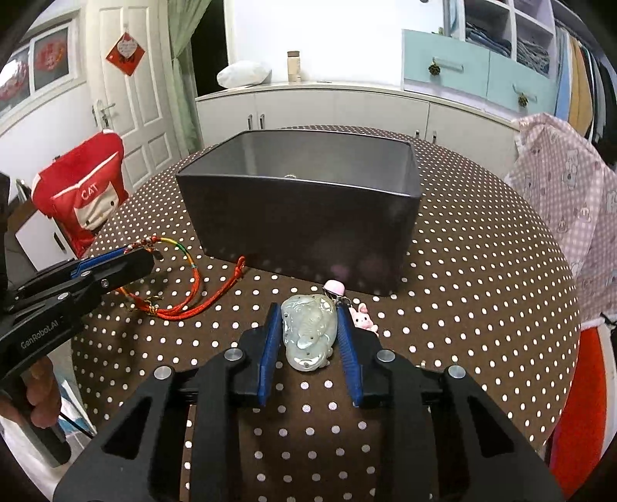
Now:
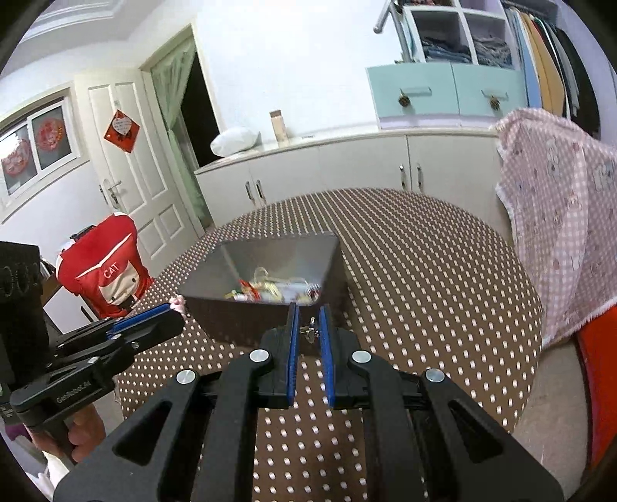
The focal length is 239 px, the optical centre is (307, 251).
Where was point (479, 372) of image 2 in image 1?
[540, 334]
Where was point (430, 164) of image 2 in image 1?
[446, 136]
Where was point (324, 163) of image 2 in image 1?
[337, 108]
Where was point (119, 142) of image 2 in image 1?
[121, 64]
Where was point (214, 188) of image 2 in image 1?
[212, 118]
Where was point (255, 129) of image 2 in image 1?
[267, 67]
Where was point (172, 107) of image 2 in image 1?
[183, 36]
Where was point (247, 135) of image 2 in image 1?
[258, 70]
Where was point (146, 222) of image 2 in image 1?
[134, 148]
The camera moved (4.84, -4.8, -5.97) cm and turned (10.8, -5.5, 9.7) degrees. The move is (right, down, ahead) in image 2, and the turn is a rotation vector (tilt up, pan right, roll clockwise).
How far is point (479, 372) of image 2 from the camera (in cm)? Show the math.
Match in image 1: (540, 334)
Lens distortion: too large to triangulate
Depth ≈ 13.1 cm
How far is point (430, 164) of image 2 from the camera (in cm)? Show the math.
Match in image 1: (446, 136)
Lens distortion: too large to triangulate
Depth ≈ 81.7 cm
